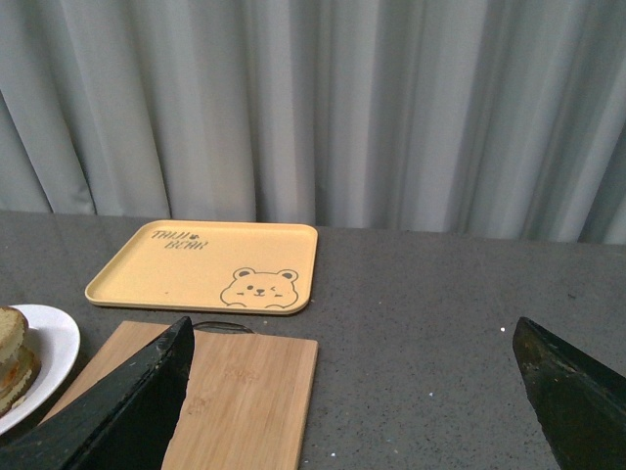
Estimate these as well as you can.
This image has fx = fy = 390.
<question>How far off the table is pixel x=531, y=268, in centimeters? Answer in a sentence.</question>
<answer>It's 0.0 centimetres up.</answer>
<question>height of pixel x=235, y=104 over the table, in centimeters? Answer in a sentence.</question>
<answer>It's 22.1 centimetres up.</answer>
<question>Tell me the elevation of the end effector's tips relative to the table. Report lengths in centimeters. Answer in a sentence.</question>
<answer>The drop is 26.6 centimetres.</answer>
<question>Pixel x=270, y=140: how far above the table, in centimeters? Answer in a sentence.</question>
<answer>Its height is 15.8 centimetres.</answer>
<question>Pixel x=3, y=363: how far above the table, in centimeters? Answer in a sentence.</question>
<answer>Its height is 4.5 centimetres.</answer>
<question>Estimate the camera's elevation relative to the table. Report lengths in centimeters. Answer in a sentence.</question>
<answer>It's 33.4 centimetres up.</answer>
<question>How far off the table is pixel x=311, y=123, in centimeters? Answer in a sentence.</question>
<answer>Its height is 18.7 centimetres.</answer>
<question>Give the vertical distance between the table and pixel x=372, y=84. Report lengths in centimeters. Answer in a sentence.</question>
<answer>Its height is 25.1 centimetres.</answer>
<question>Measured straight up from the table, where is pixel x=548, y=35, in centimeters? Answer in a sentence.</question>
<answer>Its height is 31.7 centimetres.</answer>
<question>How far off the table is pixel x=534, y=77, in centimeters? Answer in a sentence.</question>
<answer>It's 26.3 centimetres up.</answer>
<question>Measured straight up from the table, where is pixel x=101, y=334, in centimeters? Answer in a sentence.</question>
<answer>It's 0.0 centimetres up.</answer>
